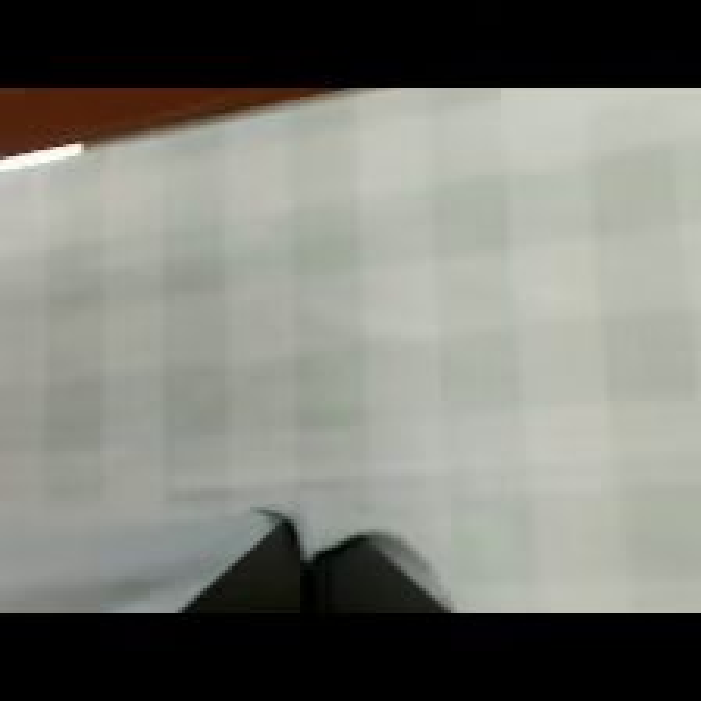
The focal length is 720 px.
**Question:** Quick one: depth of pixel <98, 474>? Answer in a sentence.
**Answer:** The camera sees pixel <98, 474> at a depth of 41.5 centimeters.

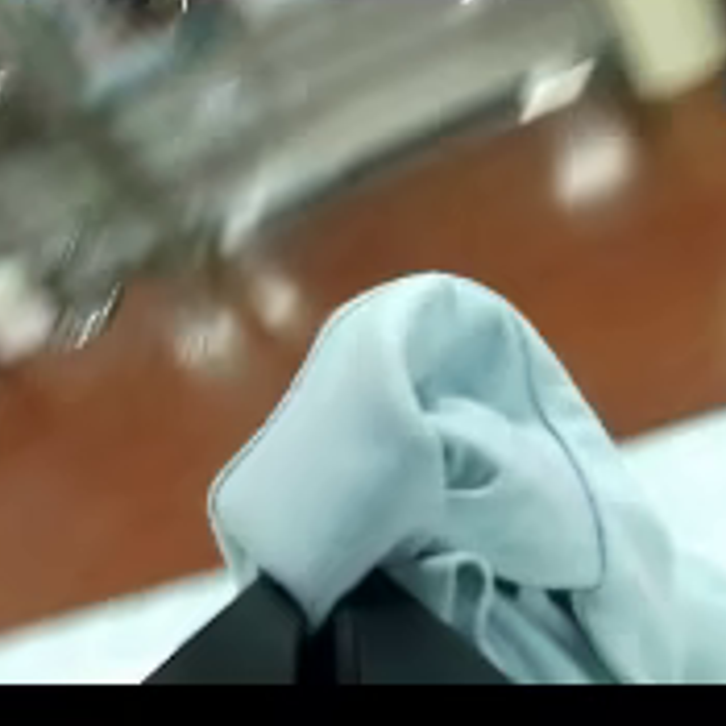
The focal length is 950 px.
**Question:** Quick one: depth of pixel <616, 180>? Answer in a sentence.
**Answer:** The camera sees pixel <616, 180> at a depth of 97.2 centimeters.

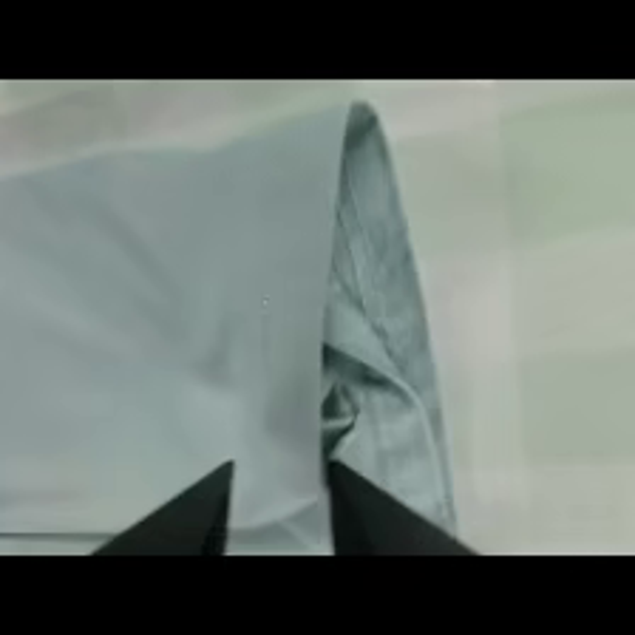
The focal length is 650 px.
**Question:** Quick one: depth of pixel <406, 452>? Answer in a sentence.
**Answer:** The camera sees pixel <406, 452> at a depth of 24.3 centimeters.

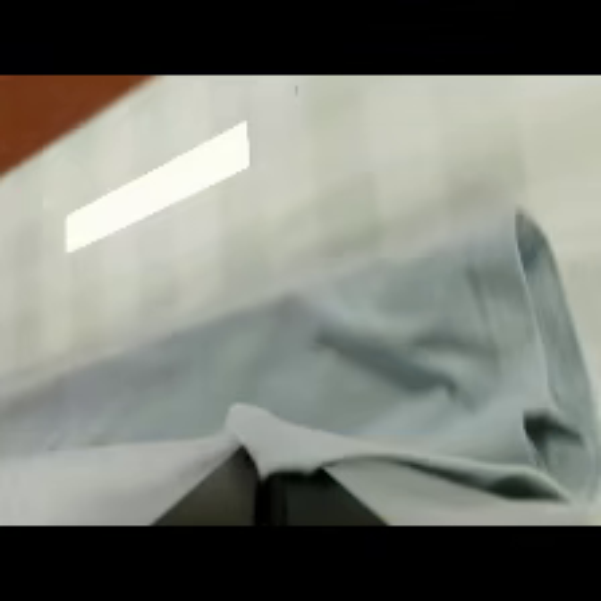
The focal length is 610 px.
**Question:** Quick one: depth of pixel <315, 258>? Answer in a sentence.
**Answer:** The camera sees pixel <315, 258> at a depth of 36.4 centimeters.

